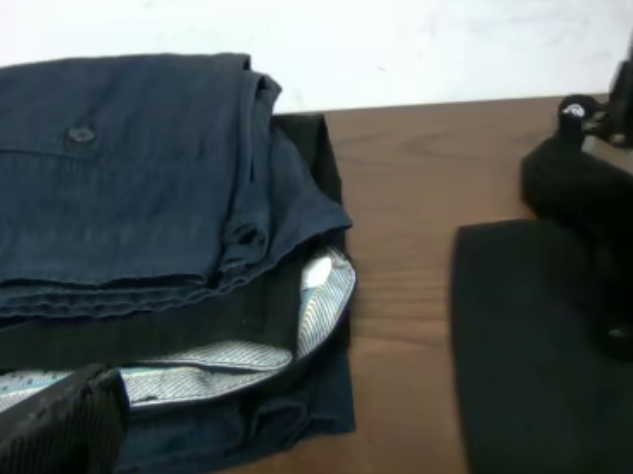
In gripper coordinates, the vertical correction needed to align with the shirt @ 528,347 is 0.14 metres down.
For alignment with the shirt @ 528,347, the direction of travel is right.
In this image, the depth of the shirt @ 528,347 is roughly 0.31 metres.
